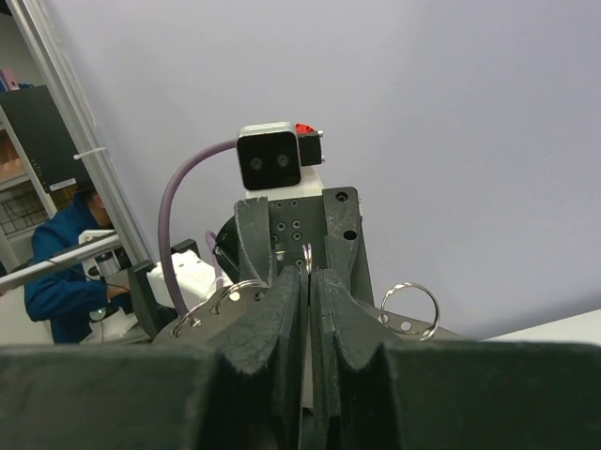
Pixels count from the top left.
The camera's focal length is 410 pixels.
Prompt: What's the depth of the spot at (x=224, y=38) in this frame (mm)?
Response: Its depth is about 636 millimetres.

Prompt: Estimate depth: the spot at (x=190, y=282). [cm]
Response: Approximately 47.1 centimetres.

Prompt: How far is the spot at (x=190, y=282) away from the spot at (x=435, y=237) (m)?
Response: That's roughly 0.422 metres.

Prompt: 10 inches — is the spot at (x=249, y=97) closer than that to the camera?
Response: No

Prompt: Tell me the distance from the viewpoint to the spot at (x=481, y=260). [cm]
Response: I'd estimate 69.4 centimetres.

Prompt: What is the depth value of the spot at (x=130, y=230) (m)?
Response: Its depth is about 0.730 metres.

